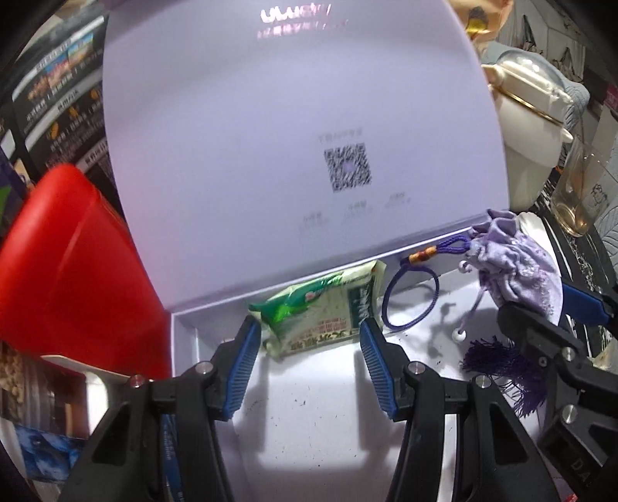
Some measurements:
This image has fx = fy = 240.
Q: How far from the camera would you say the spot at pixel <302, 65> is? Report lengths in mm. Roughly is fine.
A: 78
Q: Which of the spot at pixel <135, 280> and the spot at pixel <301, 421> is at the greater distance from the camera?
A: spot at pixel <301, 421>
Q: distance from camera to the spot at pixel <234, 125>? Report lengths in mm. Roughly is fine.
A: 86
Q: Please report the distance between the lens and the spot at pixel <428, 304>. Report lengths in mm. Roughly is fine.
A: 148
Q: Between the spot at pixel <428, 304> and the spot at pixel <301, 421>, what's the distance? Report lengths in mm. Roughly is fine.
A: 114
Q: depth of the spot at pixel <308, 462>
Report lengths in mm. Roughly is fine.
A: 106
Q: how about the spot at pixel <353, 108>, is it farther than 200 mm from the camera
A: no
